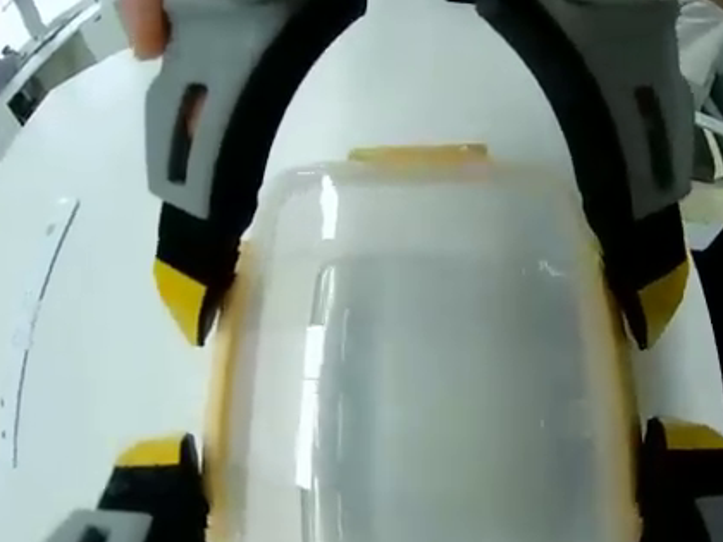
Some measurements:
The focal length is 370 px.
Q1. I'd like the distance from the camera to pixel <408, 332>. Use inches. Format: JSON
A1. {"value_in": 7.6}

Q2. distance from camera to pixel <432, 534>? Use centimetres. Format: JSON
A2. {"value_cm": 14.2}

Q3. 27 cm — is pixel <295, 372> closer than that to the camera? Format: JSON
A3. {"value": true}

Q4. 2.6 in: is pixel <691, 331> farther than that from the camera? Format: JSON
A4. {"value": true}

